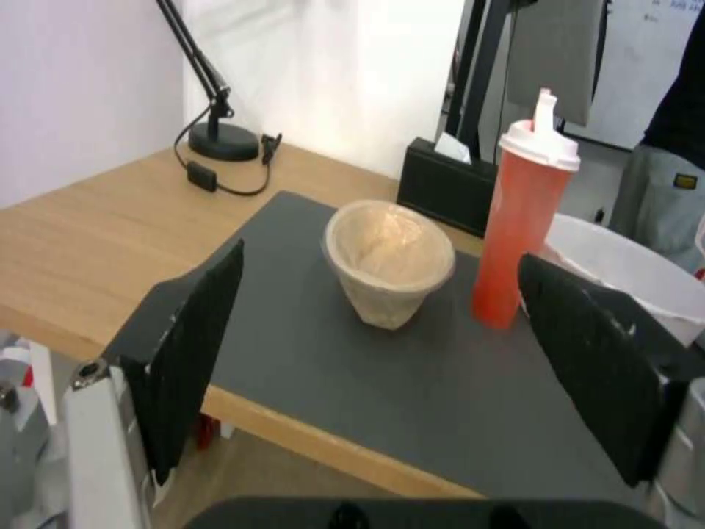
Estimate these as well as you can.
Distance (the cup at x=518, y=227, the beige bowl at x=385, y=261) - 165 mm
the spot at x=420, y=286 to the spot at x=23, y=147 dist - 955 mm
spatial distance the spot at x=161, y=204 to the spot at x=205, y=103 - 516 mm
